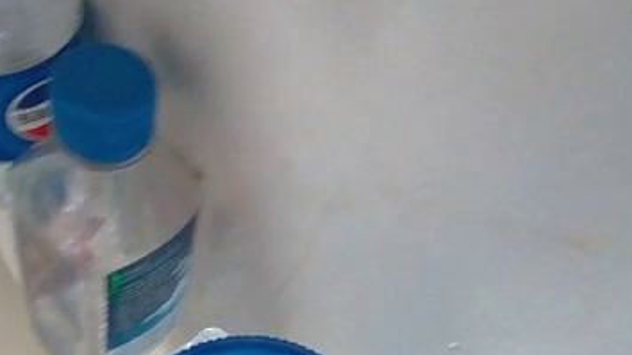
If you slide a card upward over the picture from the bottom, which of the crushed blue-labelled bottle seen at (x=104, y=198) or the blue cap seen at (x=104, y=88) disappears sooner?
The crushed blue-labelled bottle

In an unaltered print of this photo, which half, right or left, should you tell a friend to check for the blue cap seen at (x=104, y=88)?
Left

